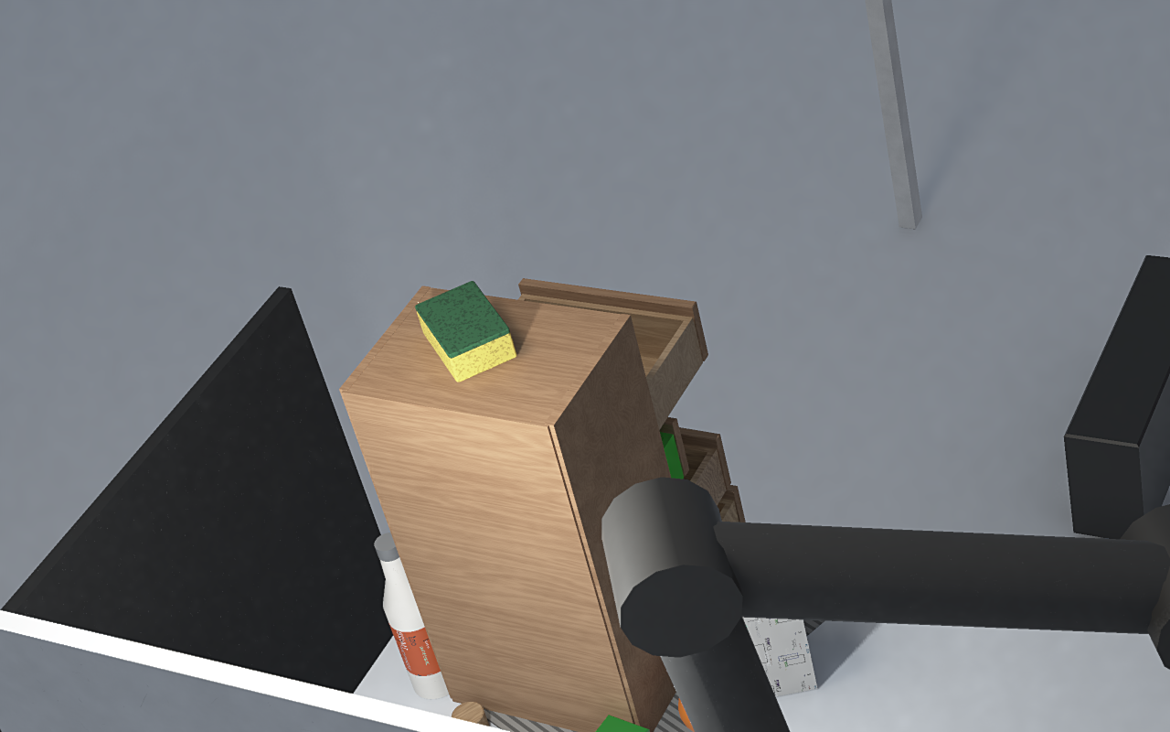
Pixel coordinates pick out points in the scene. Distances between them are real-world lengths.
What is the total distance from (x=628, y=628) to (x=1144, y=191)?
304.9 centimetres

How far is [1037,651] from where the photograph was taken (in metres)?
2.51

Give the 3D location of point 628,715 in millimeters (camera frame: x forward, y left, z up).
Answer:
(2497, -49, -391)

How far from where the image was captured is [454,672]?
2.60 metres

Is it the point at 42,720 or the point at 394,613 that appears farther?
the point at 394,613

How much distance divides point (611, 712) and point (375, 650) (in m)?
0.76

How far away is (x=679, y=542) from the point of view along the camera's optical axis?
187.8cm

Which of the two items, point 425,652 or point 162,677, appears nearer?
point 162,677

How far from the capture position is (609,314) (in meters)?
2.36

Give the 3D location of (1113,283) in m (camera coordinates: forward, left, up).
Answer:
(4.448, -1.055, 0.165)

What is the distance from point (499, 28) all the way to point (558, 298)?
3271mm

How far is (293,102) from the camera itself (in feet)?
18.70

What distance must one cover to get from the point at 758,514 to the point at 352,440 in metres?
0.91

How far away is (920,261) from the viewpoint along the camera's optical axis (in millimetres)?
4636

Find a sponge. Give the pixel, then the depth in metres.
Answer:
[465, 331], 2.321 metres

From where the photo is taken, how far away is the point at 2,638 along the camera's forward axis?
203.7cm

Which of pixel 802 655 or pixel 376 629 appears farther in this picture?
pixel 376 629

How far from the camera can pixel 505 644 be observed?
2.52 meters
